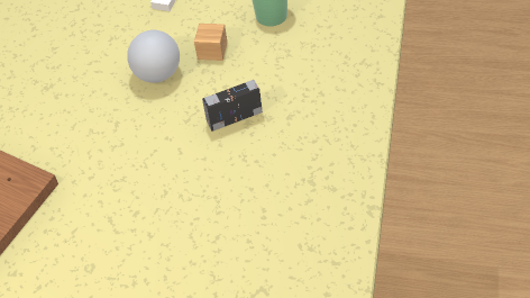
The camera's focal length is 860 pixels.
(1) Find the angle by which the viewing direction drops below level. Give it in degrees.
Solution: 52 degrees
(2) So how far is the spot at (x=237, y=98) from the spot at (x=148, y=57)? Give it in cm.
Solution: 13.8 cm
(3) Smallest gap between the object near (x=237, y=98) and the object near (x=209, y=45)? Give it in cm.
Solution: 9.5 cm
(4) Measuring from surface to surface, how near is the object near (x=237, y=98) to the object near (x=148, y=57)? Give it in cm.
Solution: 8.2 cm
